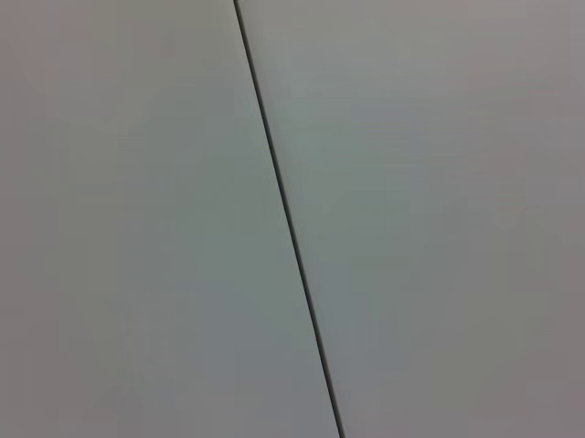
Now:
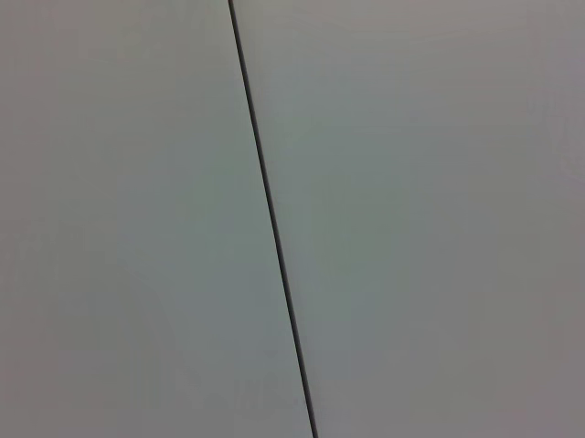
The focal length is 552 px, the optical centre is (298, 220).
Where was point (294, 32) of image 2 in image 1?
[323, 123]
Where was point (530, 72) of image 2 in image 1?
[560, 149]
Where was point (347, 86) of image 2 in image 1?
[378, 172]
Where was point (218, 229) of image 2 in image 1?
[259, 325]
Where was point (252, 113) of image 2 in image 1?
[286, 203]
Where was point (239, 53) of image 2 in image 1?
[271, 146]
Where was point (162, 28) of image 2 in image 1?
[196, 128]
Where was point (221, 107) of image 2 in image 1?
[256, 200]
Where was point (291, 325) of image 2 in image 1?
[337, 423]
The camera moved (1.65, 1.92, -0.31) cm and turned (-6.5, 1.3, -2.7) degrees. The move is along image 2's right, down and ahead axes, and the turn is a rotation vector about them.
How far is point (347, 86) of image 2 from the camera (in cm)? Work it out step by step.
Same point in image 1: (378, 172)
Lens distortion: small
With the camera's turn undone = (378, 172) rotated by (6.5, -1.3, 2.7) degrees = (370, 112)
Disparity in y = 112 - 86 = 26 px
Pixels from centre = 112 - 220 = -108 px
Depth = (focal length * move down - pixels from centre * move ahead) / disparity = (552 * 1.92 - (-108) * (-0.31)) / 26 = (1059.84 - 33.48) / 26 = 1026.36 / 26 = 39.5 cm
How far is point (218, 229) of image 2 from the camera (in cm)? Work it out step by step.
Same point in image 1: (259, 325)
Lens distortion: small
With the camera's turn undone = (259, 325) rotated by (6.5, -1.3, 2.7) degrees = (244, 259)
Disparity in y = 259 - 229 = 30 px
Pixels from centre = 259 - 220 = 39 px
Depth = (focal length * move down - pixels from centre * move ahead) / disparity = (552 * 1.92 - 39 * (-0.31)) / 30 = (1059.84 - (-12.09)) / 30 = 1071.93 / 30 = 35.7 cm
